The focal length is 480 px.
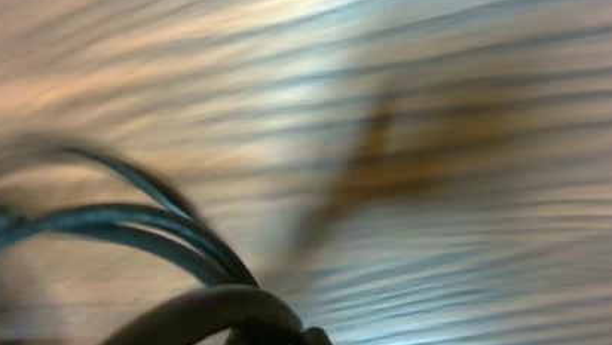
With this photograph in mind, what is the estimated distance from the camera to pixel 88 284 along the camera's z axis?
5.98 inches

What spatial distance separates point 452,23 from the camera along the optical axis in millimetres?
113

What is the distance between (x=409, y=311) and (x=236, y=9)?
0.092 m

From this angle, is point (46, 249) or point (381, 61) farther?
point (46, 249)

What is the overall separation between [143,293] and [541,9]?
13.3 cm

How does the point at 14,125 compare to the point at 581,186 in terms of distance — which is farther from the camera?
the point at 14,125

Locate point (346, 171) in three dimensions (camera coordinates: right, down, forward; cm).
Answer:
(1.1, 0.0, 12.6)

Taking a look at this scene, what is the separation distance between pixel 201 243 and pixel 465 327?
77mm

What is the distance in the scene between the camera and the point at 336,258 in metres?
0.132

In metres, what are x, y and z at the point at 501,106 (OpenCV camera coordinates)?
(0.046, -0.016, 0.115)

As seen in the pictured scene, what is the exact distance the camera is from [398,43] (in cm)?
11.6

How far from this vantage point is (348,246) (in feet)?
0.429

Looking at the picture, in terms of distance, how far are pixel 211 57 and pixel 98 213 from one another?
0.060 metres

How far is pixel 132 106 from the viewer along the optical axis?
0.442ft

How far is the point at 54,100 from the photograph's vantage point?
13.9 cm

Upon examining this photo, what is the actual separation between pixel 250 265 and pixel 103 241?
0.048 metres

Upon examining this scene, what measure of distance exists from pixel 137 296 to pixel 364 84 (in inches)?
3.74

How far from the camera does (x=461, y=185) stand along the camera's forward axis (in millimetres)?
121

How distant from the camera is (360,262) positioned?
0.131m

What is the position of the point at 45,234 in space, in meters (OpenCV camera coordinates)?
(-0.083, 0.020, 0.151)
